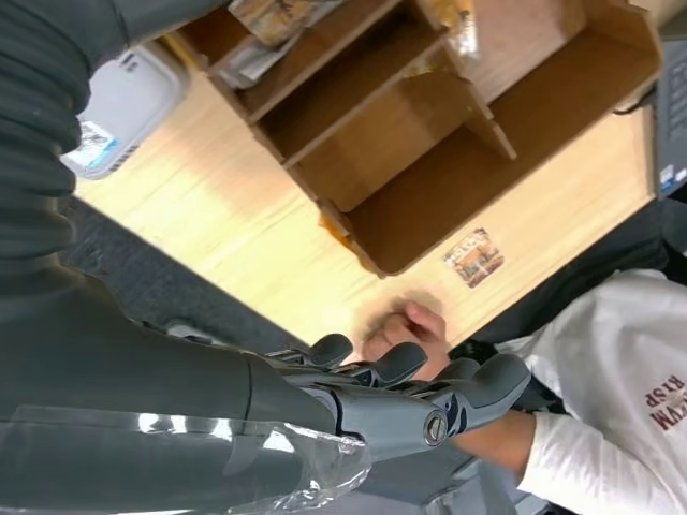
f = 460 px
Input: Say the depth of the surface at (x=553, y=92). Use a full sentence.
Output: Seen from the camera, the surface at (x=553, y=92) lies at a depth of 26.1 cm.
Input: Depth of the surface at (x=644, y=263) minus depth of the surface at (x=166, y=182)? Use a full sentence.
Output: The range offset of the surface at (x=644, y=263) beyond the surface at (x=166, y=182) is 53.5 cm.
Input: How far away from the viewer does the surface at (x=199, y=309) sit? Use a full sentence.
Output: The image puts the surface at (x=199, y=309) at a depth of 140.6 cm.
Input: What's the range from the camera to the surface at (x=590, y=386)? Use a full sentence.
Output: The distance between the lens and the surface at (x=590, y=386) is 78.2 cm.
